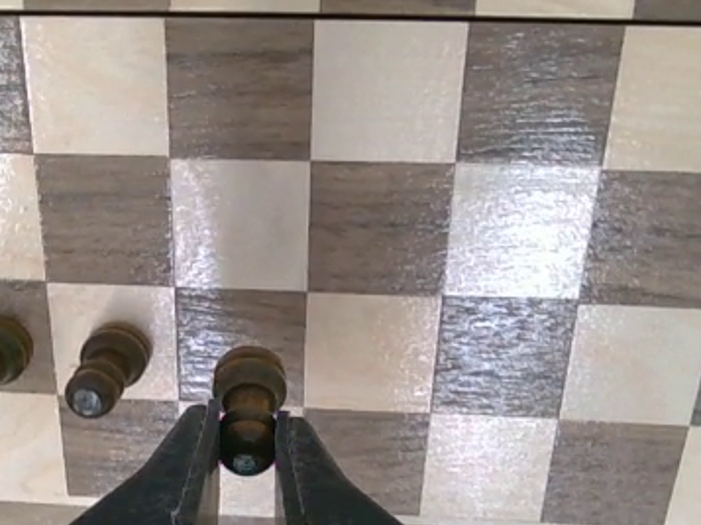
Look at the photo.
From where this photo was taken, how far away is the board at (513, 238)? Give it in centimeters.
17.4
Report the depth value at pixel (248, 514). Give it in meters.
0.193
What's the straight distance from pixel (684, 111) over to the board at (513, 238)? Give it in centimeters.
4.1
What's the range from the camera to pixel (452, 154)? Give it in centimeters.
16.8
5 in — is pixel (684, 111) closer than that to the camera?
no
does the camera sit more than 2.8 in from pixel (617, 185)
yes
